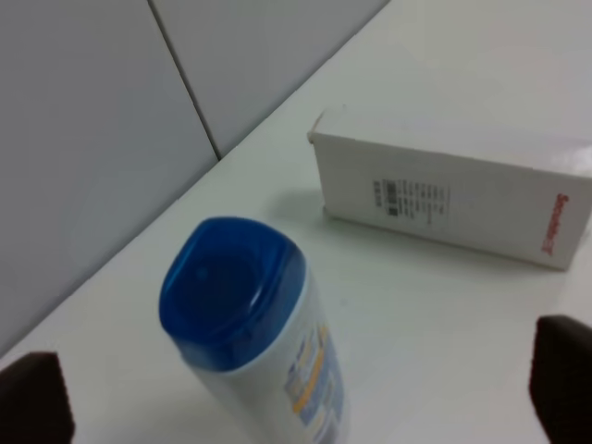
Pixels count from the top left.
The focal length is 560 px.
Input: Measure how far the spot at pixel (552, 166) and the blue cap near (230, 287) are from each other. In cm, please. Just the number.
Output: 18.0
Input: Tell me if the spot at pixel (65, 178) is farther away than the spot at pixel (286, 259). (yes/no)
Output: yes
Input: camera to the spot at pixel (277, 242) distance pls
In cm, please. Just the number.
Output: 17.3
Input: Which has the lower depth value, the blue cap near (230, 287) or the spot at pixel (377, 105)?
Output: blue cap near (230, 287)
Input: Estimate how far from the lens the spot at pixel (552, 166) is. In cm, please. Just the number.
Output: 26.8
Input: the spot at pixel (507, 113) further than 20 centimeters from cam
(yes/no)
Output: yes
